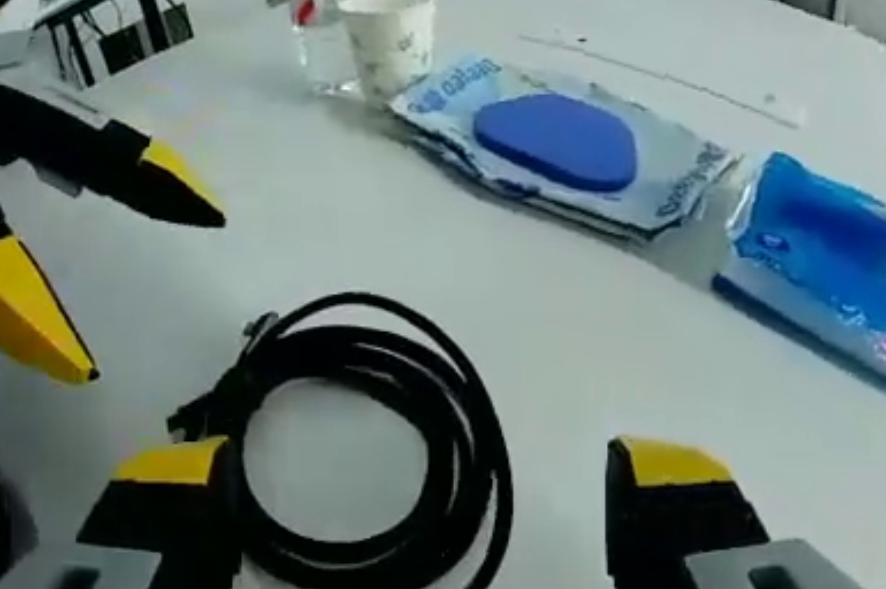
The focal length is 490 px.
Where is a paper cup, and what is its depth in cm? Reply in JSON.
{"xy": [387, 19], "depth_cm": 31.4}
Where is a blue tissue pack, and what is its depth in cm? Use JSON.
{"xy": [551, 141], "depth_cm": 29.0}
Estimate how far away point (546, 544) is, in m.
0.135
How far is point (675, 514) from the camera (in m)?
0.069
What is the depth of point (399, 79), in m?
0.346
